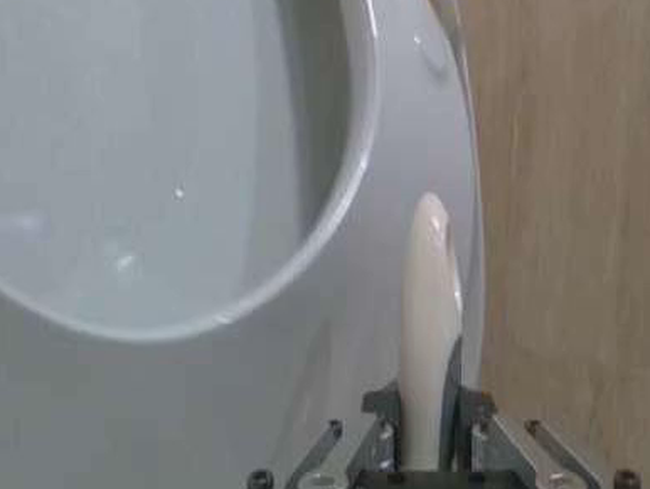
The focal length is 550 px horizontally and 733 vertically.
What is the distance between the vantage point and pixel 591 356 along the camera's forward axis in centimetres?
51.3

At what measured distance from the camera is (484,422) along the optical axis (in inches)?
6.49

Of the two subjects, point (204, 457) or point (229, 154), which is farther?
point (229, 154)

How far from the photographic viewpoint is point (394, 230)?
9.81 inches

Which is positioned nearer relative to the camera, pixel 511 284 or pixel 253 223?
pixel 253 223

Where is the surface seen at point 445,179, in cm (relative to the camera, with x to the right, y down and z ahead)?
(6.2, -2.5, 27.7)

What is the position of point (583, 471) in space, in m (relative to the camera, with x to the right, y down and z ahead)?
(0.064, 0.043, 0.129)

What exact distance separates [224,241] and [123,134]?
55mm

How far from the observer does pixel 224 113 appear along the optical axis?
0.272 metres

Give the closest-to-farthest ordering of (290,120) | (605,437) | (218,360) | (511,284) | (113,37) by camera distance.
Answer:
(218,360) → (113,37) → (290,120) → (605,437) → (511,284)

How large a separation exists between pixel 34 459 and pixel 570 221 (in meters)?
0.515

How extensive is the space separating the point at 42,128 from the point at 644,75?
0.531 metres

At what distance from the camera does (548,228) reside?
1.854ft

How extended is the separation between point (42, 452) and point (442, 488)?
0.113 meters

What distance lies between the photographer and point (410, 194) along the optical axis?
0.256 metres

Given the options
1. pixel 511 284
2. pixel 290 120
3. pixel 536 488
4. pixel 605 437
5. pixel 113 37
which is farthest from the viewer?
pixel 511 284

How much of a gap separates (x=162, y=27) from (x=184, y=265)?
3.17 inches

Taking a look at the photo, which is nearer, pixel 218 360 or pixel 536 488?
pixel 536 488

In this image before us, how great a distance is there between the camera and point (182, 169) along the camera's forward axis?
10.07 inches

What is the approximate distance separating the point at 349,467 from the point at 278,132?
17.2 centimetres

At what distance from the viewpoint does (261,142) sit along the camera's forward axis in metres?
0.281

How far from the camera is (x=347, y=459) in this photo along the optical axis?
0.142m

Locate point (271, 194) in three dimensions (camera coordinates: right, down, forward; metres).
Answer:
(-0.026, -0.019, 0.280)
